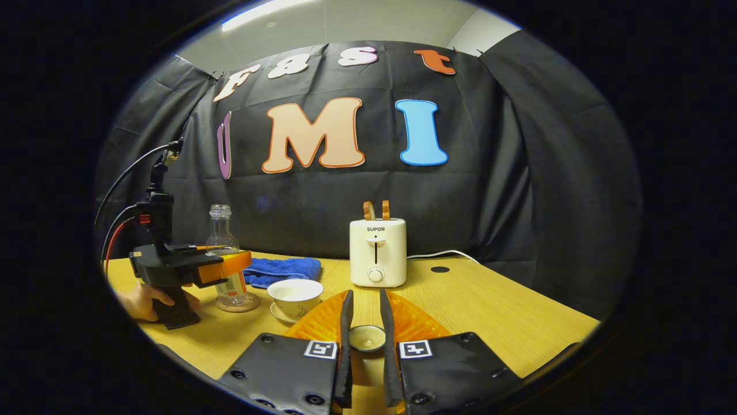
The spot at pixel (505, 114) from the spot at pixel (352, 217), distance? (Unit: cm) Round it. Answer in a sentence. Answer: Going straight from the spot at pixel (505, 114) to the spot at pixel (352, 217) covers 82 cm.
The spot at pixel (334, 169) from the spot at pixel (320, 322), distance? (Unit: cm) Round it. Answer in a sentence. Answer: Going straight from the spot at pixel (334, 169) to the spot at pixel (320, 322) covers 60 cm.
The spot at pixel (319, 339) from the spot at pixel (289, 317), distance? (Unit: cm) Round it. Answer in a sentence. Answer: Going straight from the spot at pixel (319, 339) to the spot at pixel (289, 317) covers 22 cm.
I need to know which of the spot at pixel (352, 217) and the spot at pixel (320, 322) is farther from the camera. Answer in a sentence. Answer: In terms of distance to the camera, between the spot at pixel (352, 217) and the spot at pixel (320, 322) the larger belongs to the spot at pixel (352, 217).
